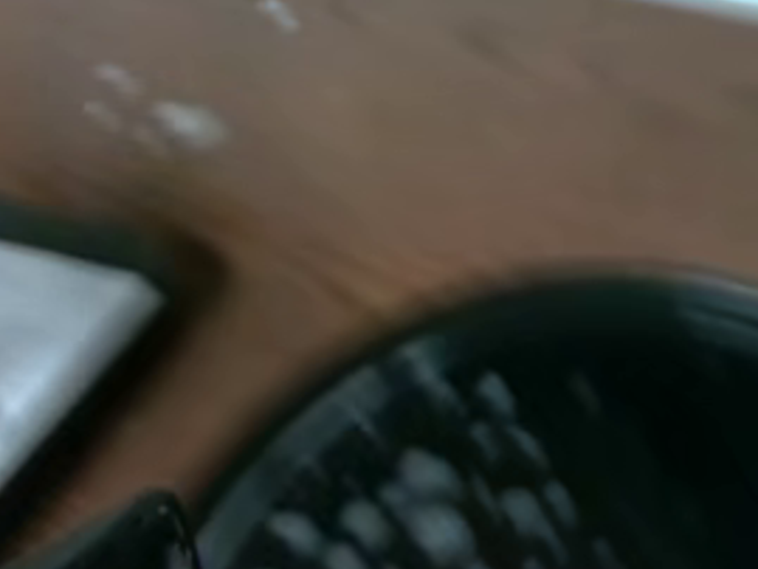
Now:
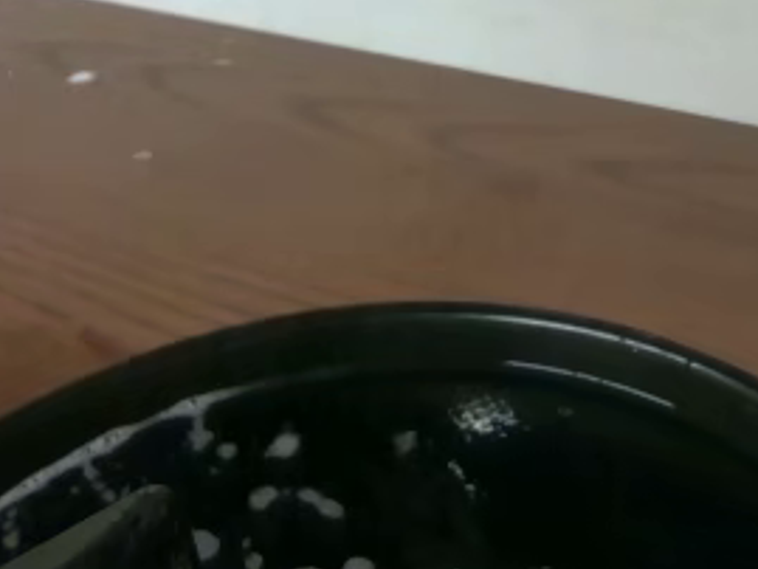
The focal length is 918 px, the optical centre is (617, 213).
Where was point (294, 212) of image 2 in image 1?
[475, 155]
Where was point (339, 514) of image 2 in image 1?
[540, 446]
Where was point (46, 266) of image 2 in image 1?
[285, 214]
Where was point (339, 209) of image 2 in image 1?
[512, 151]
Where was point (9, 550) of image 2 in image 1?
[310, 475]
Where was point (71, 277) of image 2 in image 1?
[306, 225]
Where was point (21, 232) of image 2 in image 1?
[259, 180]
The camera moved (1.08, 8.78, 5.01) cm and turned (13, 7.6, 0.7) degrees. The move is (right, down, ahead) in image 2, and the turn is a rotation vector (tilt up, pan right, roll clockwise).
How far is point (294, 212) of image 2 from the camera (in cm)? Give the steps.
Same point in image 1: (475, 155)
Lens distortion: small
With the camera's turn undone = (475, 155) rotated by (-13, -7.6, -0.7) degrees = (344, 369)
Shift in y = 369 - 212 = 157 px
Pixels from centre = 369 - 213 = 156 px
Depth = (focal length · move down - pixels from centre · move ahead) / shift = (918 · 8.78 - 156 · 5.01) / 157 = (8060.04 - 781.56) / 157 = 7278.48 / 157 = 46.4 cm
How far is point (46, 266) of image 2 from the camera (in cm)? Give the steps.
Same point in image 1: (285, 214)
Lens distortion: small
With the camera's turn undone = (285, 214) rotated by (-13, -7.6, -0.7) degrees = (129, 438)
Shift in y = 438 - 266 = 172 px
Pixels from centre = 438 - 213 = 225 px
Depth = (focal length · move down - pixels from centre · move ahead) / shift = (918 · 8.78 - 225 · 5.01) / 172 = (8060.04 - 1127.25) / 172 = 6932.79 / 172 = 40.3 cm
